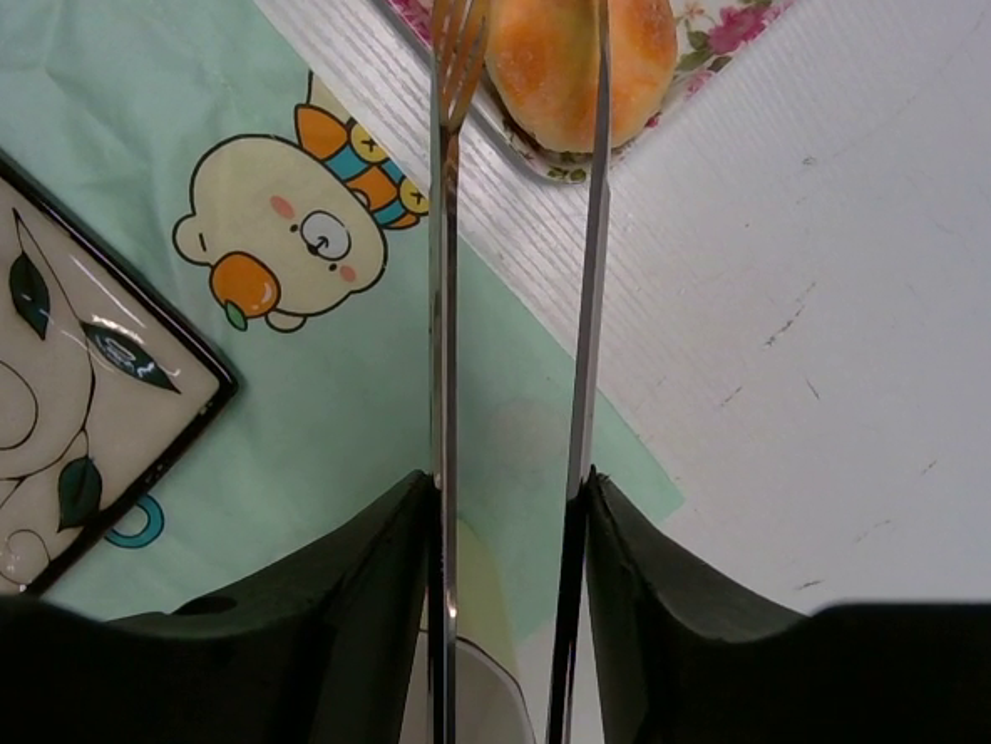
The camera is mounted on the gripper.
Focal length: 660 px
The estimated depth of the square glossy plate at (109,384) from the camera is twenty-four centimetres.
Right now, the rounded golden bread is fifteen centimetres from the gripper tips.
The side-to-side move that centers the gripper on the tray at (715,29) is seven centimetres right.
